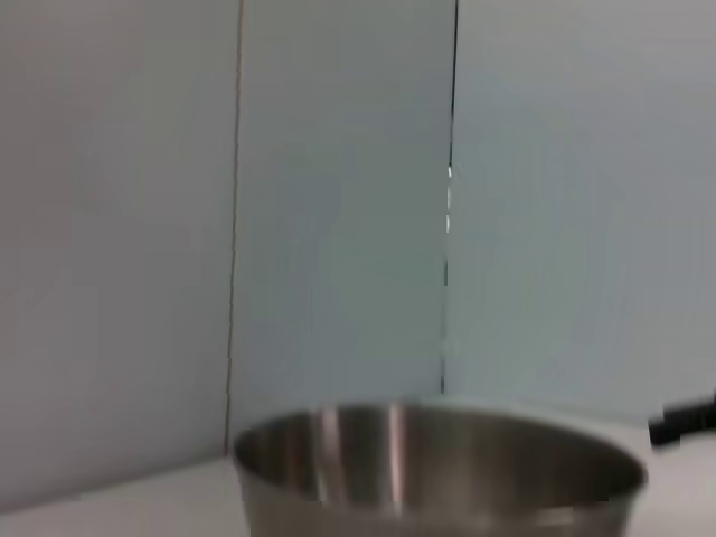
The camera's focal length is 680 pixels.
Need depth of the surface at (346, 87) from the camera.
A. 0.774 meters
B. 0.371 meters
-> A
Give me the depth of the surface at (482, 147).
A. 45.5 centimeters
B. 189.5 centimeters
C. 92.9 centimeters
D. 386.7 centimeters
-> C
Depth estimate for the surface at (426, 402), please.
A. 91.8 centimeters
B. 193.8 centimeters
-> A
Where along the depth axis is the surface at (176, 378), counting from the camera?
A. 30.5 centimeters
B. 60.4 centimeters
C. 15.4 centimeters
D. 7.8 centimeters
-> B
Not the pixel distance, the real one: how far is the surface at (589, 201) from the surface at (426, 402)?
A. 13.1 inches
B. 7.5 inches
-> A
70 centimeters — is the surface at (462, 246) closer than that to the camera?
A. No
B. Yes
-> A
